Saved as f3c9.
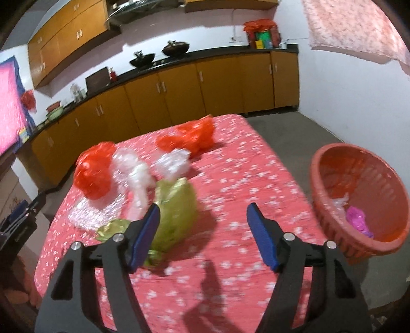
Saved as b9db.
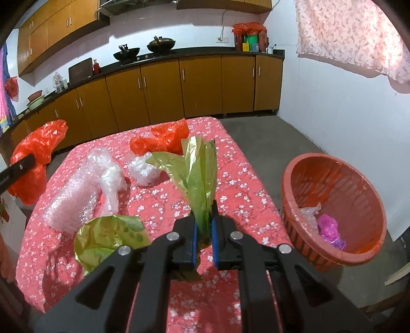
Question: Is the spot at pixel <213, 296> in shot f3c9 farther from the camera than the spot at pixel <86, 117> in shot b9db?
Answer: no

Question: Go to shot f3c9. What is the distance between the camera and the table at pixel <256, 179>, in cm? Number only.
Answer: 24.8

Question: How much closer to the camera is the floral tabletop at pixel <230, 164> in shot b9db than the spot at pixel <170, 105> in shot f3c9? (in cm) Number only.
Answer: 120.4

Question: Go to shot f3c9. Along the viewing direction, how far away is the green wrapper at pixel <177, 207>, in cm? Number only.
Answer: 15.8

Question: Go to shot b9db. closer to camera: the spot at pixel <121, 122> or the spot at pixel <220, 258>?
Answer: spot at pixel <220, 258>

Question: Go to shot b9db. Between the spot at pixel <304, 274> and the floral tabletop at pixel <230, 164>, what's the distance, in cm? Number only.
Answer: 26.0

